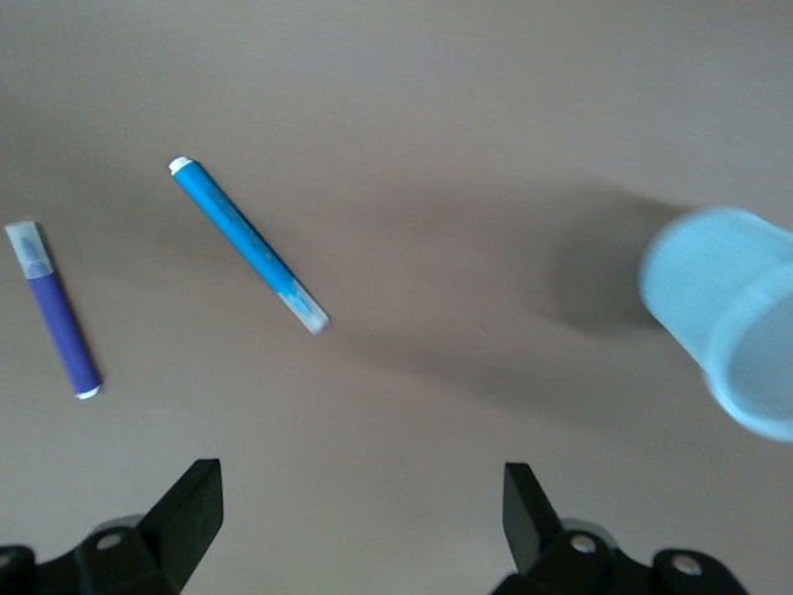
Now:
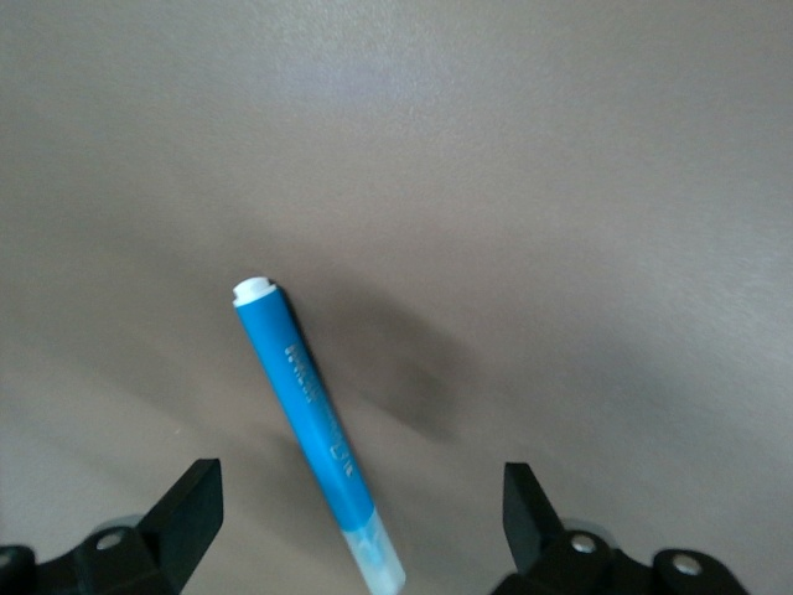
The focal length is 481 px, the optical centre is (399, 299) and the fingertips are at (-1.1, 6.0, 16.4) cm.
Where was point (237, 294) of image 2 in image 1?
[171, 168]
